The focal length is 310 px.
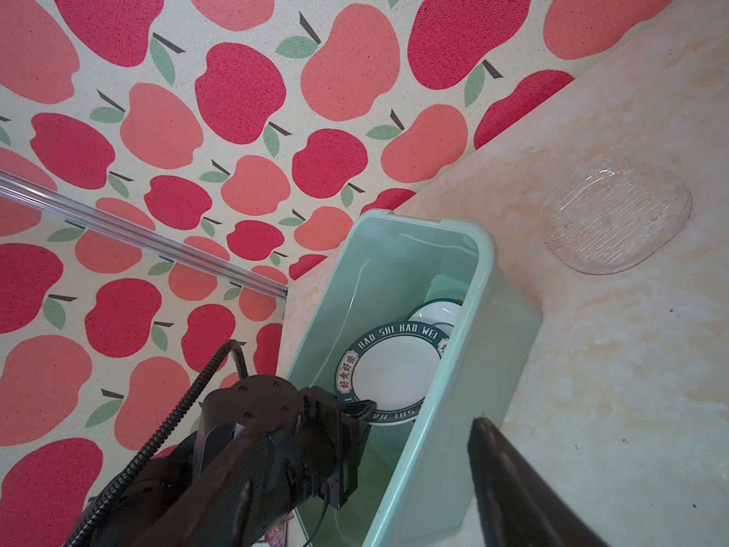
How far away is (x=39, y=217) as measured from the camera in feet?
2.300

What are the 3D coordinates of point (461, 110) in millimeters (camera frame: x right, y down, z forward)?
(180, -285, 554)

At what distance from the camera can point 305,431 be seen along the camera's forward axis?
30.9cm

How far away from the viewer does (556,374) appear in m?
0.376

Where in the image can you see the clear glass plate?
(615,217)

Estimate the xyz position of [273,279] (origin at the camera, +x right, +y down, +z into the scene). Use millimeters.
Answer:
(-306, 17, 1034)

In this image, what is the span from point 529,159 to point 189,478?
59.0 cm

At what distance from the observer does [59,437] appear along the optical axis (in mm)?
609

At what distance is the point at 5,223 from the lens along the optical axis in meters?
0.657

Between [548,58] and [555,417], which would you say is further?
[548,58]

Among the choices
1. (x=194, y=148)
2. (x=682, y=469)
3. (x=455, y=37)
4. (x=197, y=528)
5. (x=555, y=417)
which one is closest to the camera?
(x=197, y=528)

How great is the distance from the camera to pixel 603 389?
33.9 cm

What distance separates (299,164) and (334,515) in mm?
582

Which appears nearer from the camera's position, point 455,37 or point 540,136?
point 455,37

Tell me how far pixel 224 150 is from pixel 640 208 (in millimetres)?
707

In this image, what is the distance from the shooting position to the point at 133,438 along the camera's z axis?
68.3 cm

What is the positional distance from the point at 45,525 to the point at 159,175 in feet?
2.117

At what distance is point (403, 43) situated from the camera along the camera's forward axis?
0.471m
